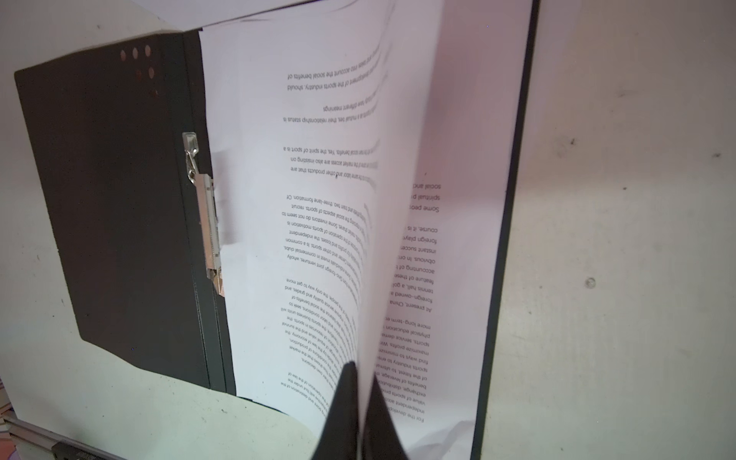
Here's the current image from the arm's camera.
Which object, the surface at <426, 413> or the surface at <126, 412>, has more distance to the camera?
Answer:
the surface at <126, 412>
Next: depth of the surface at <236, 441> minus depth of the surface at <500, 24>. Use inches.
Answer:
The gap is 5.8 inches.
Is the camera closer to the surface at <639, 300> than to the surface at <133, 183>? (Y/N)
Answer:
Y.
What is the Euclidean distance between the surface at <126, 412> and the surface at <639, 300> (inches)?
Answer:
Around 21.6 inches.
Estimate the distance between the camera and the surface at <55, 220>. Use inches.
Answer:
The surface at <55, 220> sits about 12.2 inches away.
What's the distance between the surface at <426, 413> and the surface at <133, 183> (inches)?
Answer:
Just about 12.7 inches.
